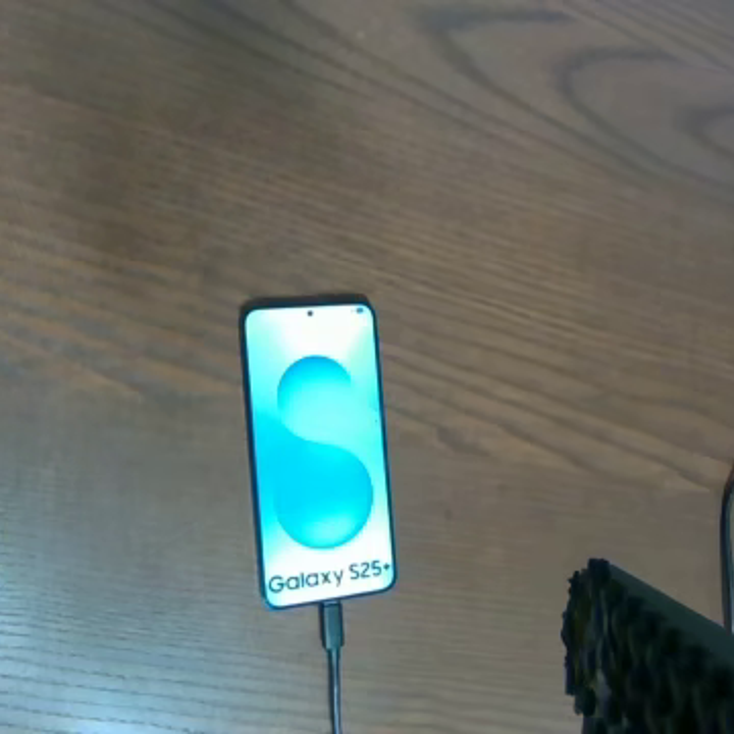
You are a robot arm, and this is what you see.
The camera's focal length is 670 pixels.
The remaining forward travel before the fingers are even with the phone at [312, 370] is 0.247m.
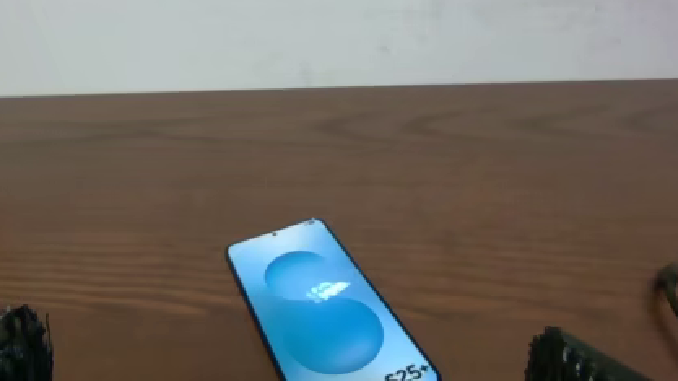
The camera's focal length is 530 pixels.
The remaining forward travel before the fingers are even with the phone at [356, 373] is 0.132m.
